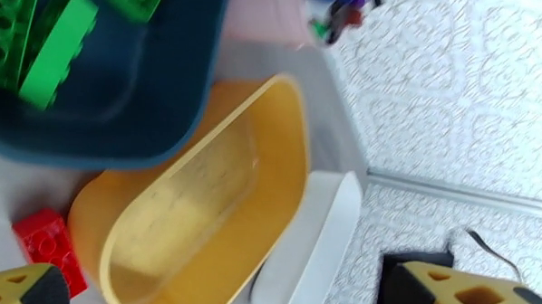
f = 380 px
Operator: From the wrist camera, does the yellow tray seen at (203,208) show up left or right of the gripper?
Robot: left
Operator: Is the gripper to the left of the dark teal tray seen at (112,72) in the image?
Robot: no
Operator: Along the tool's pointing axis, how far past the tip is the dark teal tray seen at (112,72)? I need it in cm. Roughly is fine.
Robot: approx. 18 cm
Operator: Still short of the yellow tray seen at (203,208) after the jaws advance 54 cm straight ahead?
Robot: no
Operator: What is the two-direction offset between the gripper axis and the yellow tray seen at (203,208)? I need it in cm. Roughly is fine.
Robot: left 1 cm; down 17 cm
